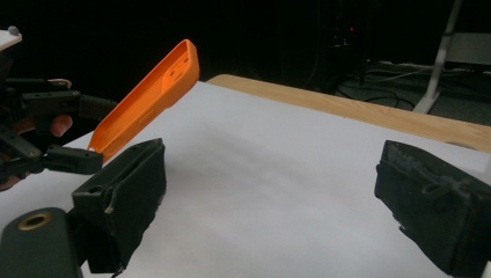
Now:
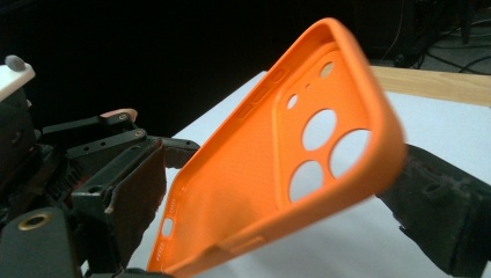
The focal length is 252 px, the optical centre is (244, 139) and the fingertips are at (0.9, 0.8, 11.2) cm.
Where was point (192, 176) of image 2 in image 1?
[113, 122]
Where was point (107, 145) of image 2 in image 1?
[52, 95]
